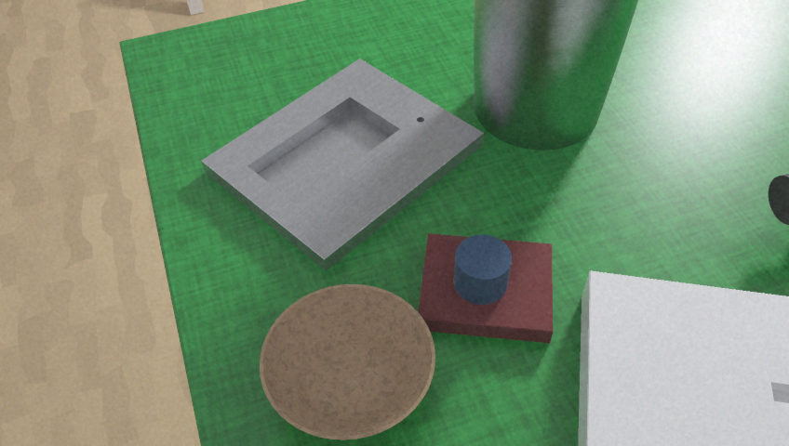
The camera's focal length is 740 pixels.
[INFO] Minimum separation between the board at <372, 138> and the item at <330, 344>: 3.9 centimeters
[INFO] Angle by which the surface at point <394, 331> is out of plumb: 43 degrees
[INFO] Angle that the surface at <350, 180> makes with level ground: 0 degrees
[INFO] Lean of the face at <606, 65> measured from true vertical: 3 degrees
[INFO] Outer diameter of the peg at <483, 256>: 3.1 centimeters
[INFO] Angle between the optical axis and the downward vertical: 40 degrees
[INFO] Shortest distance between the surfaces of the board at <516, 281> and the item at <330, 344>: 1.4 centimeters
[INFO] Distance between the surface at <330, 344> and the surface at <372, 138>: 17.2 centimeters
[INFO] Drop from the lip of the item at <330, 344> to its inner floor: 2.3 centimeters
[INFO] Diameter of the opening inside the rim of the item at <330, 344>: 8.6 centimeters
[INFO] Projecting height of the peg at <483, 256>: 2.5 centimeters
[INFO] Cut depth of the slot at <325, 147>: 1.1 centimeters
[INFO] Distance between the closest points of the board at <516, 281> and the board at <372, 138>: 3.2 centimeters
